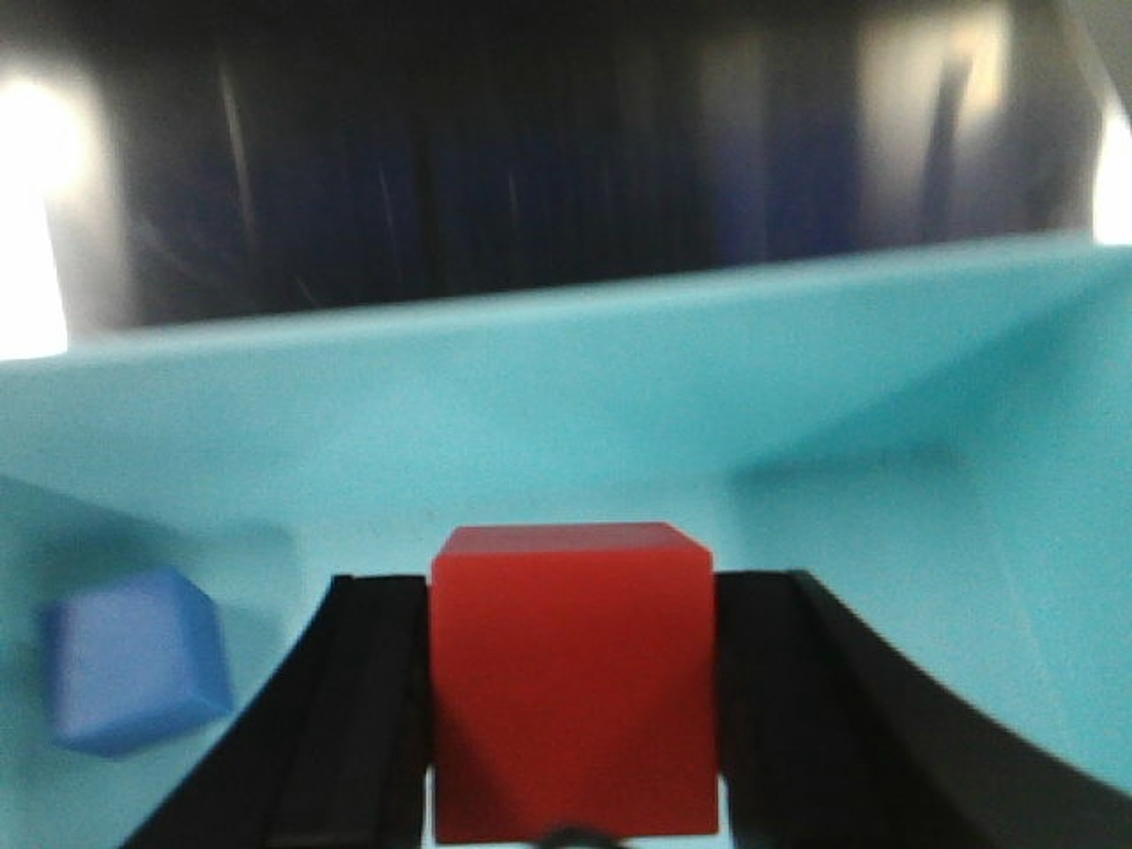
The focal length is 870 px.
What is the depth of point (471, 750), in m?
0.10
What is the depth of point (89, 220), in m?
0.32
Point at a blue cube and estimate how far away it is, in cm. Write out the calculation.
Position in the image: (133, 660)
Edges: (112, 580), (153, 745)
Size in pixels = sqrt((153 - 112)**2 + (745 - 580)**2) = 170 px
Physical size ~ 4.8 cm
Distance from the camera = focal length * physical size / size in pixels = 870 * 4.8 / 170 = 24.6 cm
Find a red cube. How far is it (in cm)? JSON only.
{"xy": [575, 683], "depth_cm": 10.2}
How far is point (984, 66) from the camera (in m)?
0.40
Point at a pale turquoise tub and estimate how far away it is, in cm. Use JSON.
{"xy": [531, 407], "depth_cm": 24.2}
